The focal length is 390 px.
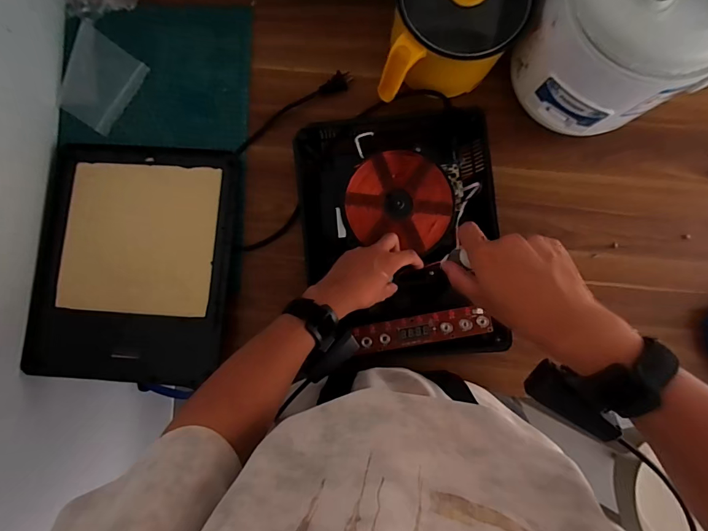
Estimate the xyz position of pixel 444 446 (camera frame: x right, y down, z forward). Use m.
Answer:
(0.069, 0.141, 0.307)

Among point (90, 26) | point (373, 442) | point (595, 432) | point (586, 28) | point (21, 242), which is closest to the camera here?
point (373, 442)

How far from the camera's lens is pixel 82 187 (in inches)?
22.11

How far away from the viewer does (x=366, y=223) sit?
555mm

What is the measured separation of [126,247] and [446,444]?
471 mm

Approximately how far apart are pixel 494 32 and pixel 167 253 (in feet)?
1.77

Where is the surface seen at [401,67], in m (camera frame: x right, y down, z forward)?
(0.060, -0.262, 0.530)

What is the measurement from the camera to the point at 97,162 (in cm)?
56.3

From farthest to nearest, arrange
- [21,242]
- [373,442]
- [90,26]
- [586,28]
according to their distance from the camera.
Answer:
1. [90,26]
2. [21,242]
3. [586,28]
4. [373,442]

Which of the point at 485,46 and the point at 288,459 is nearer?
the point at 288,459

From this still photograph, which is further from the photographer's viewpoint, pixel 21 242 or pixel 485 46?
pixel 485 46

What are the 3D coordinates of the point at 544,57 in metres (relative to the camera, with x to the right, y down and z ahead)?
(0.242, -0.267, 0.530)

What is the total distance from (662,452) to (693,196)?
51.2cm

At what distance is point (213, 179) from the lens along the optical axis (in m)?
0.57

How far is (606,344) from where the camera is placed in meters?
0.30

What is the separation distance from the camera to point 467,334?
21.29 inches

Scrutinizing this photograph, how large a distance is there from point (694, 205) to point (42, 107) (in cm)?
98.4

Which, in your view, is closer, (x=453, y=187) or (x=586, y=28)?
(x=586, y=28)

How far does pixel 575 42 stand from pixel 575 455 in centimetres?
90.6

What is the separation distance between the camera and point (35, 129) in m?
0.52

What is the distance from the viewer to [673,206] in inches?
25.13

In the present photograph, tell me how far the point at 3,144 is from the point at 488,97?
2.262 feet

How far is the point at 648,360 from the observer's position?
0.925 feet
